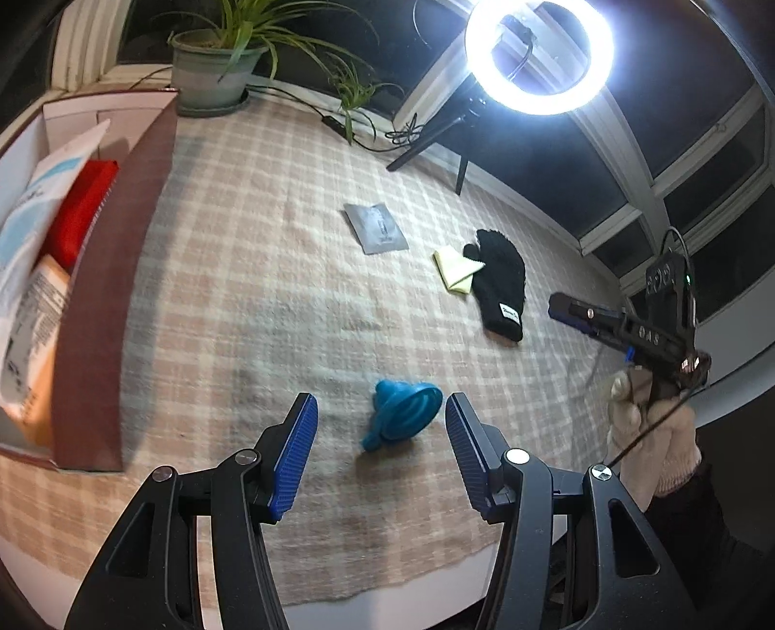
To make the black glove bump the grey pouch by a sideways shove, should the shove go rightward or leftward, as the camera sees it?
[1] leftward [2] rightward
1
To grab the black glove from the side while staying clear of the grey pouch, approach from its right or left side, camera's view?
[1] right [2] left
1
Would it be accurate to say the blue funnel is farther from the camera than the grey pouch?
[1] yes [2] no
2
